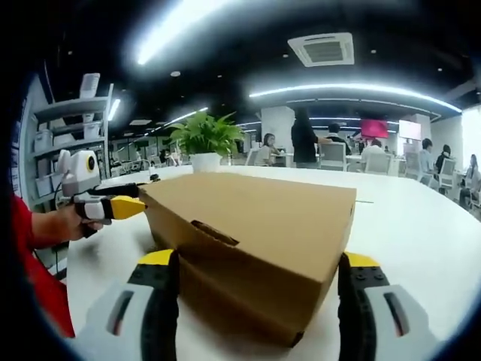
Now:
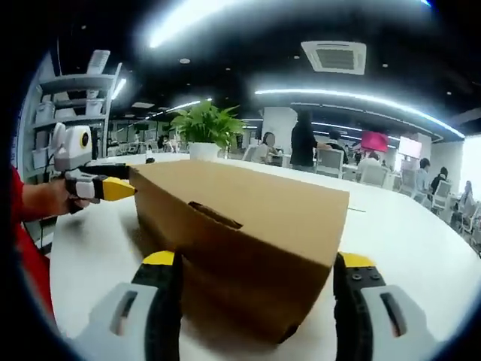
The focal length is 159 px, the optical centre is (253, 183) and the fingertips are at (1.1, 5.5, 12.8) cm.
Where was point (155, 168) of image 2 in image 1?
[160, 186]
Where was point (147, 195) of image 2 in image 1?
[157, 211]
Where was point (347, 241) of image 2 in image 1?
[354, 235]
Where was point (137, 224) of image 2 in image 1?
[152, 241]
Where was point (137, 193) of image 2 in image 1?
[148, 209]
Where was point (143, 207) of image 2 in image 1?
[154, 226]
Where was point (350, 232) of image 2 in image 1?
[358, 225]
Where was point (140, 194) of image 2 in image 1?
[150, 210]
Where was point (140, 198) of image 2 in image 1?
[151, 214]
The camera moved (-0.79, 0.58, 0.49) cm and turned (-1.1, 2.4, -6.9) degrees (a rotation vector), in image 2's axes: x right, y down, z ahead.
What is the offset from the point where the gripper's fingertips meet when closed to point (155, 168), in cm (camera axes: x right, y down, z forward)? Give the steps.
Same point in image 1: (160, 186)
Lens distortion: too large to triangulate
Depth by eye ≈ 18.2 cm
Right of the camera ≈ -13.0 cm
Down from the camera ≈ -2.1 cm
From the fingertips = (right, down, depth) − fingertips = (-13.0, -2.1, 18.2) − (1.1, 5.5, 12.8) = (-14.1, -7.6, 5.4) cm
Between the fingers? no
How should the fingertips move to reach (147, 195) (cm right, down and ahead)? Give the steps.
Same point in image 1: (157, 211)
Lens distortion: too large to triangulate
Depth by eye ≈ 14.0 cm
Right of the camera ≈ -11.1 cm
Down from the camera ≈ 1.2 cm
From the fingertips = (right, down, depth) − fingertips = (-11.1, 1.2, 14.0) − (1.1, 5.5, 12.8) = (-12.2, -4.3, 1.2) cm
Between the fingers? no
